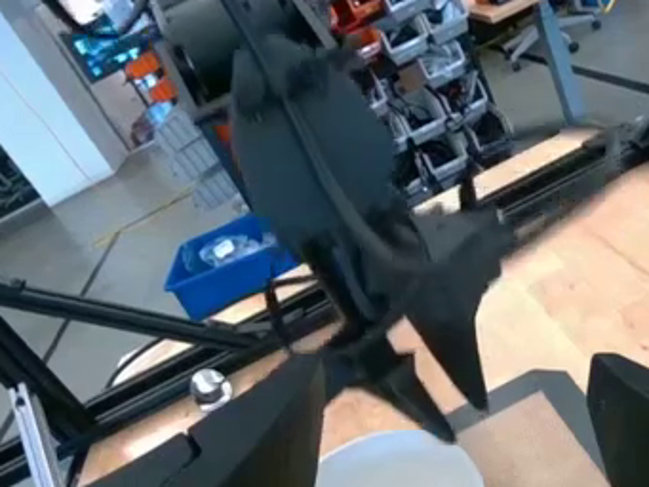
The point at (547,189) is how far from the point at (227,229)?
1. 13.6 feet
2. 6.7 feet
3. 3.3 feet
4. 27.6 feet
2.

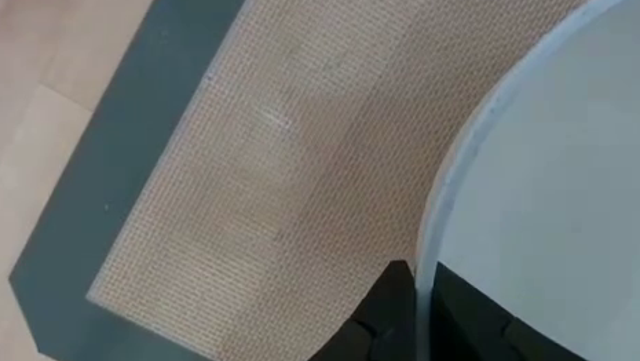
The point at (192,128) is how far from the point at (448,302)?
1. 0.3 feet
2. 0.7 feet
1.

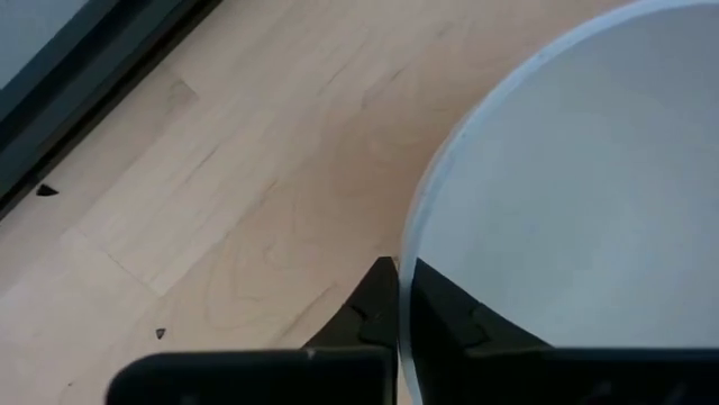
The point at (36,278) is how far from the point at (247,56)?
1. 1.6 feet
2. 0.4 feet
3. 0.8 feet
2.

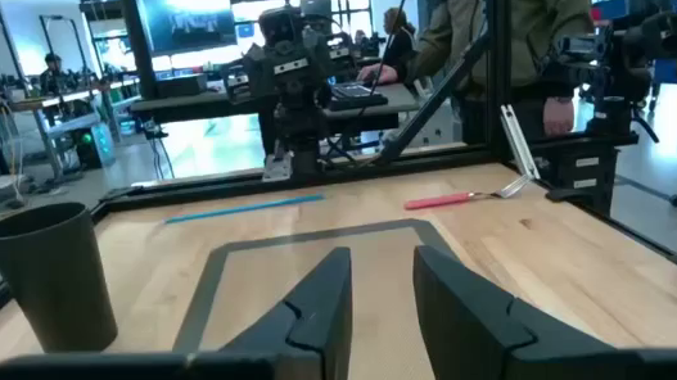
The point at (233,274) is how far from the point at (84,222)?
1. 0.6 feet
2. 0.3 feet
1.

